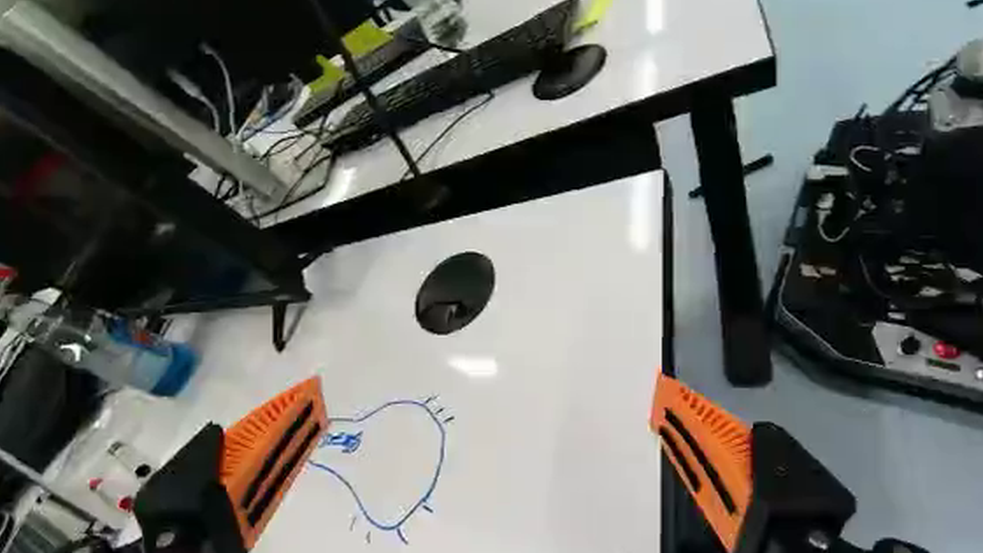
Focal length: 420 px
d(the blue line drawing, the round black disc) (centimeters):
14.9
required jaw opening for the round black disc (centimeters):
8.9
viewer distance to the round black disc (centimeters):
38.7
